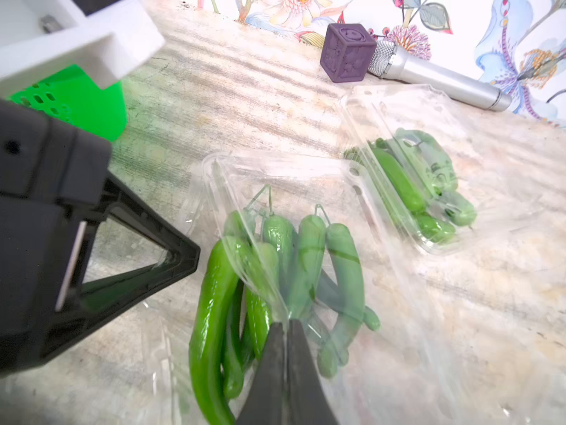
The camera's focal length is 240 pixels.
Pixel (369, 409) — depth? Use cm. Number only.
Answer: 16.9
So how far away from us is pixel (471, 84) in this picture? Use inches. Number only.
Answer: 14.8
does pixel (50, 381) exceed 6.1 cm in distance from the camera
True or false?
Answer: true
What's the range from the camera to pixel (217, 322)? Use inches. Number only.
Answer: 4.9
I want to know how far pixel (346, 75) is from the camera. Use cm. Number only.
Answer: 37.1
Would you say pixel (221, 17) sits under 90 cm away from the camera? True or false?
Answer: true
